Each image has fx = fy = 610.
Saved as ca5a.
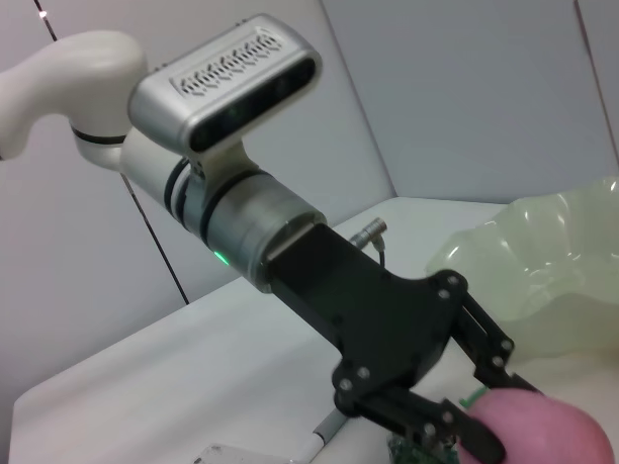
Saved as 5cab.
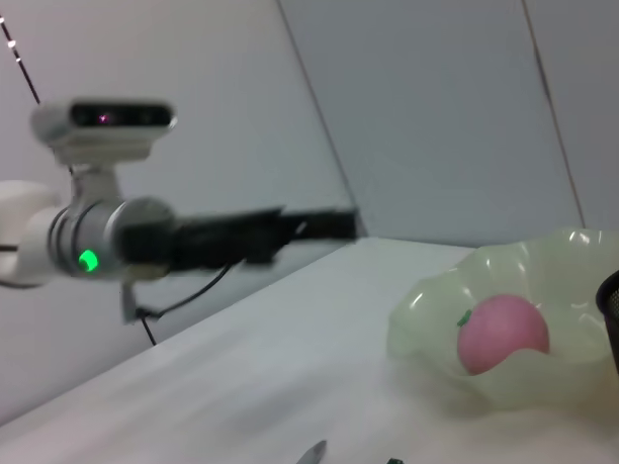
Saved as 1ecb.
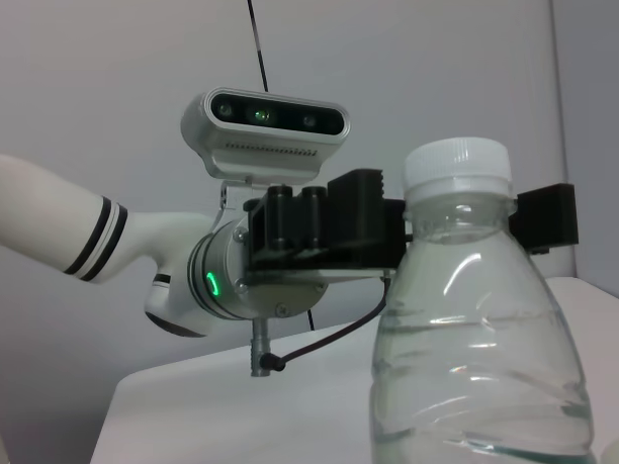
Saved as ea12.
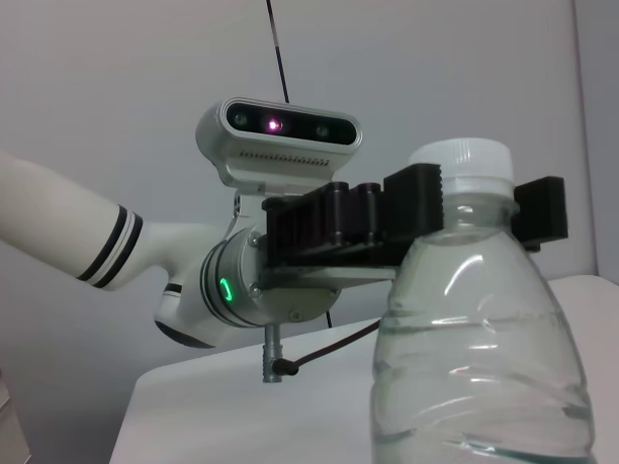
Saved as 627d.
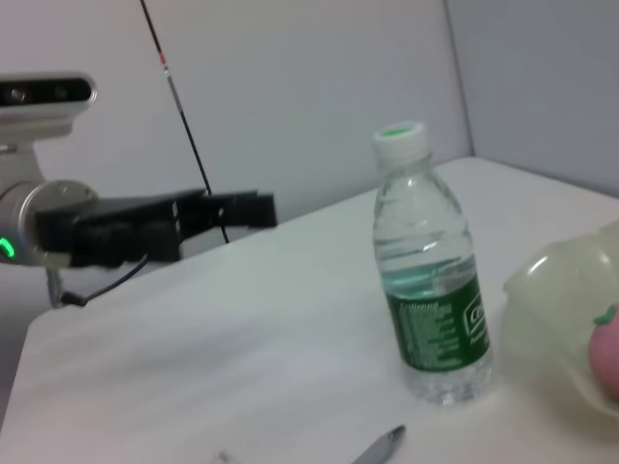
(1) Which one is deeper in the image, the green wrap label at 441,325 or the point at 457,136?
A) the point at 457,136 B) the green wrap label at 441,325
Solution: A)
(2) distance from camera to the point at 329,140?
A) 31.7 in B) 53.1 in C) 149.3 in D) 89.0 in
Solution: A)
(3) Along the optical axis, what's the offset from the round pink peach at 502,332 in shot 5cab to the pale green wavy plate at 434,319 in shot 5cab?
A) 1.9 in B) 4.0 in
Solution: B)
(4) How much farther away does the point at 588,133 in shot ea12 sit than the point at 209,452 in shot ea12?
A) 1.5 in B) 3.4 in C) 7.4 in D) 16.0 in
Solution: C)
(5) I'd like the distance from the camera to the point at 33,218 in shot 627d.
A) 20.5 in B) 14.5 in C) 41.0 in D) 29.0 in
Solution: B)
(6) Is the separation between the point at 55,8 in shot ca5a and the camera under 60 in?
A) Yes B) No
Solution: A)
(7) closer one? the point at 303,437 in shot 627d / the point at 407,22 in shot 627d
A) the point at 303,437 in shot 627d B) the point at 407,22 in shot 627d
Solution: A)
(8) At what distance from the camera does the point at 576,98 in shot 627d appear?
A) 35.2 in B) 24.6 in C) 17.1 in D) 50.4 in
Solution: B)
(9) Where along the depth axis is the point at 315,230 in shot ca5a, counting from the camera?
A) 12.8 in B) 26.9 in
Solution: A)
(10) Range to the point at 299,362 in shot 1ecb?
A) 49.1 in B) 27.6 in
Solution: B)
